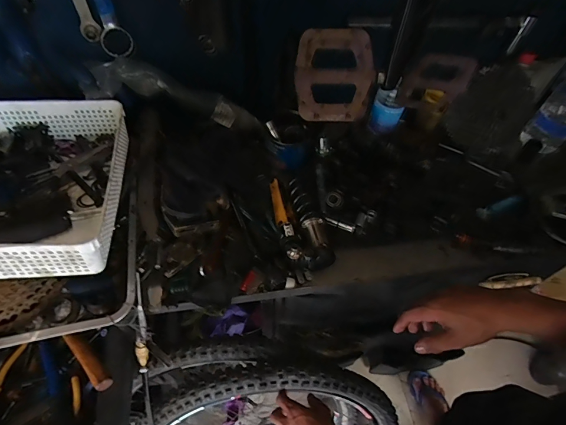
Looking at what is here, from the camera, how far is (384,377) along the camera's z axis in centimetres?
129.9

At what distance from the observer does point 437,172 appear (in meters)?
0.756

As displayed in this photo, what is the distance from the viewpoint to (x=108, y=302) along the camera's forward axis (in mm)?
510

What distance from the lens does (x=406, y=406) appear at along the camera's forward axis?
4.125 ft

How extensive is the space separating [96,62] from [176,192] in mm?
280

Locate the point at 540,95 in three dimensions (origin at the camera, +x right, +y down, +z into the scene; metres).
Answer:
(0.594, -0.270, 0.793)

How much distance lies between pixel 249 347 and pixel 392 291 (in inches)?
13.05

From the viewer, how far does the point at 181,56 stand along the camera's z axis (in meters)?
0.646

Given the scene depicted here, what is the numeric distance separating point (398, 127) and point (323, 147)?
252 millimetres

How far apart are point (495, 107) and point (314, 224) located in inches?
20.23

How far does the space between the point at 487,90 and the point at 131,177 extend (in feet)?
2.533

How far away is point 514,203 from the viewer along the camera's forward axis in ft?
2.365

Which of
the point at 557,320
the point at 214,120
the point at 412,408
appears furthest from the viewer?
the point at 412,408

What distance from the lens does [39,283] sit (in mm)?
507

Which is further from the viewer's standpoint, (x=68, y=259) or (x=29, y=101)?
(x=29, y=101)

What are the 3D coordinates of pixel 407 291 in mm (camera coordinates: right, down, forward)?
(251, 159, 696)

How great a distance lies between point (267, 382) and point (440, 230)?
46.7 centimetres

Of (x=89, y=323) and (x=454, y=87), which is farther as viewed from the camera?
(x=454, y=87)

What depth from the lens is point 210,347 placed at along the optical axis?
74.7 cm

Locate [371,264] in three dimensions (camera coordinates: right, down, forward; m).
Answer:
(0.167, 0.098, 0.648)

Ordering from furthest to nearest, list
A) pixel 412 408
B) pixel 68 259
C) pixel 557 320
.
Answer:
pixel 412 408 > pixel 68 259 > pixel 557 320

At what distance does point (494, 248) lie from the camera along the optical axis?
0.643 meters
